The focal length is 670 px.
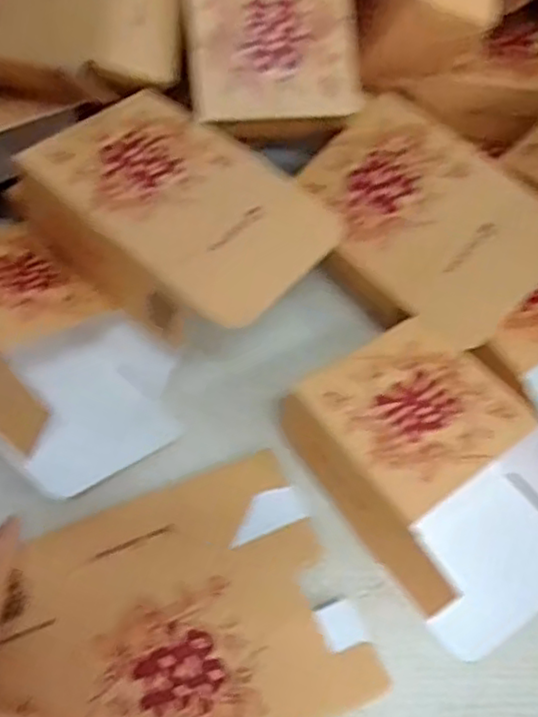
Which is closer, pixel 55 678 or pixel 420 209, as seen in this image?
pixel 55 678

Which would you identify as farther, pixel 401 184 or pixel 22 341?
pixel 401 184

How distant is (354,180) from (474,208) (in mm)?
79

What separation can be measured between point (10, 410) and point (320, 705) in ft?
0.737

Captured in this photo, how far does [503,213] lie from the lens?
40.9cm

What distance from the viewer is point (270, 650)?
330mm

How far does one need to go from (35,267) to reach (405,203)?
23.0 centimetres

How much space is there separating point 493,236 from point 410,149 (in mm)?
83

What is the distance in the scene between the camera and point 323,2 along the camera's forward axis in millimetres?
440

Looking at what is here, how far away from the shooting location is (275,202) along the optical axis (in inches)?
15.67

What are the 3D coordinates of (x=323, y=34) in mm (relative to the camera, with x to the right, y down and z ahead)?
(35, -202, 441)

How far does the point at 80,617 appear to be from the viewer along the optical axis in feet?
1.114

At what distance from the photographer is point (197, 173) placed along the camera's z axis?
407 mm

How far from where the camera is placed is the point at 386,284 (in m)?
0.418

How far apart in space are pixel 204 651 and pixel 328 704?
0.220 ft

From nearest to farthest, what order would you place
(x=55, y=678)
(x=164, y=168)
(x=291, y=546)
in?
(x=55, y=678)
(x=291, y=546)
(x=164, y=168)

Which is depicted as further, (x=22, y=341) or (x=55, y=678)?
(x=22, y=341)

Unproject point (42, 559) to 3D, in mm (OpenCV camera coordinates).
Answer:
(-120, 107, 352)

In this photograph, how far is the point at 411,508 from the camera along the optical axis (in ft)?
1.103

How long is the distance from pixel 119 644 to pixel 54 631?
0.034m

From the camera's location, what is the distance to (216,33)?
0.430 m

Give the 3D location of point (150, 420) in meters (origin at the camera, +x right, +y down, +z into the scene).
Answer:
(-0.076, 0.040, 0.435)

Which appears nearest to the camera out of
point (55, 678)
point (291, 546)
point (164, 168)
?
point (55, 678)
